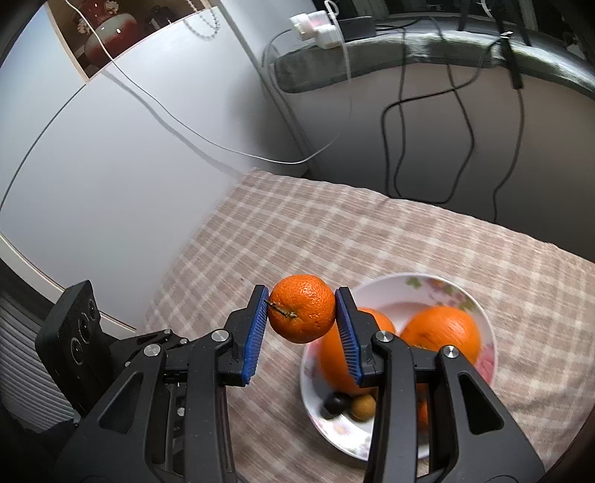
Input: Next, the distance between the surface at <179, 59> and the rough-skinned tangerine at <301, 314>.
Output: 47 centimetres.
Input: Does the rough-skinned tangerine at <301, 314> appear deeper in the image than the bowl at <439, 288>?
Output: No.
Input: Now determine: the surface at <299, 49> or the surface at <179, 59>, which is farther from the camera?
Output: The surface at <299, 49>.
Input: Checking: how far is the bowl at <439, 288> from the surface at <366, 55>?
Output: 33 centimetres.
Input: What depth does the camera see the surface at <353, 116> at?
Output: 38 centimetres.
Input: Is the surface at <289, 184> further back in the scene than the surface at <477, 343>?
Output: Yes.
